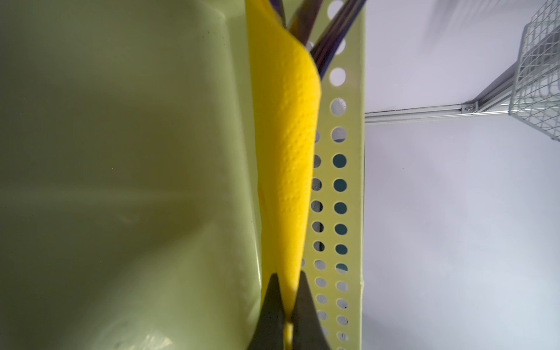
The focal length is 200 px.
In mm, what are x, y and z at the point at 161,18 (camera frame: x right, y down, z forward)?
(-53, -62, 85)

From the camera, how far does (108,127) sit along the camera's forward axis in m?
0.069

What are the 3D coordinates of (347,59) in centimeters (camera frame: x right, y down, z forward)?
(3.5, -5.8, 10.7)

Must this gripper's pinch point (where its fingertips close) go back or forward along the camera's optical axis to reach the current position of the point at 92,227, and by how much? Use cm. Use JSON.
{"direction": "back", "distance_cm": 2.8}

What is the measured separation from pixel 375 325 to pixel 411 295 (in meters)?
0.181

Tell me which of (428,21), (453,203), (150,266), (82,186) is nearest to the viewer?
(82,186)

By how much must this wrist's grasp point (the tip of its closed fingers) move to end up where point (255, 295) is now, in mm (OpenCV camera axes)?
(-22, 43, 68)

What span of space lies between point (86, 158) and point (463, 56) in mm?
581

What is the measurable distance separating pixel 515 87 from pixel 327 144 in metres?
0.606

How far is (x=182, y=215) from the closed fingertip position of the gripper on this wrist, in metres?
0.058

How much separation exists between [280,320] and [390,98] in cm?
69.1

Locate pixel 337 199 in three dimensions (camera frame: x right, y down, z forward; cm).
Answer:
(3.5, 1.6, 12.7)

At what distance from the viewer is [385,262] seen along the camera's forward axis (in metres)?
0.743

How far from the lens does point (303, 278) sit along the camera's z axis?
0.086 m

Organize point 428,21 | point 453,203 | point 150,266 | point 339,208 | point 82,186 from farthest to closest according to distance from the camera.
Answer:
point 453,203
point 428,21
point 339,208
point 150,266
point 82,186

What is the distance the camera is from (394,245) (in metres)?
0.730

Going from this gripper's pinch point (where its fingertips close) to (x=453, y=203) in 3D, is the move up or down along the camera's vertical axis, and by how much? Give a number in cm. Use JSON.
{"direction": "down", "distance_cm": 4.5}

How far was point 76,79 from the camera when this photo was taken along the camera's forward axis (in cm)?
6.1

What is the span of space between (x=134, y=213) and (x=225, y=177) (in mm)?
54

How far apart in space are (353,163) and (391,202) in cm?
71.9

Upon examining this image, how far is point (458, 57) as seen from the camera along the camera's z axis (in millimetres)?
396

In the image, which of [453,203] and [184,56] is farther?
[453,203]

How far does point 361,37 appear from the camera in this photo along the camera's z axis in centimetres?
10.4

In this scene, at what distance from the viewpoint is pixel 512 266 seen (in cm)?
60.4

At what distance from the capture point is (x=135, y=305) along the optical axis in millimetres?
80

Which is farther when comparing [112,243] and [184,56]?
[184,56]
